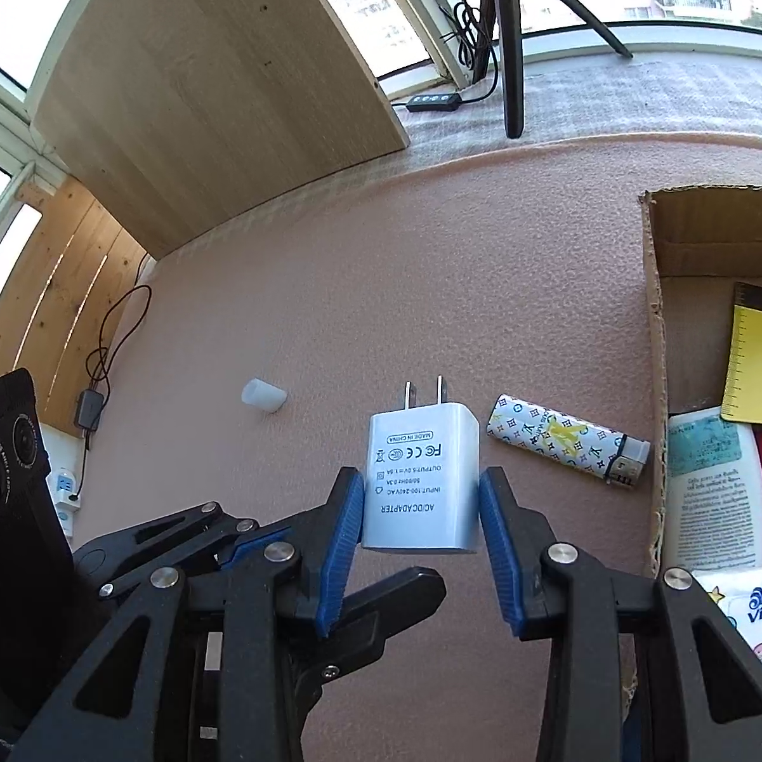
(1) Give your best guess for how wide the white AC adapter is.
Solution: 1.4 in.
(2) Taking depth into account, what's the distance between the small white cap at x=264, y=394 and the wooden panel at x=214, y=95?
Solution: 13.5 in.
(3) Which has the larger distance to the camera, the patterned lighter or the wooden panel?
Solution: The wooden panel.
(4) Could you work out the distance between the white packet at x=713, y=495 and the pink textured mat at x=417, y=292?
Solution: 8.4 in.
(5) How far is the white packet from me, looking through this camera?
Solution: 4.4 in.
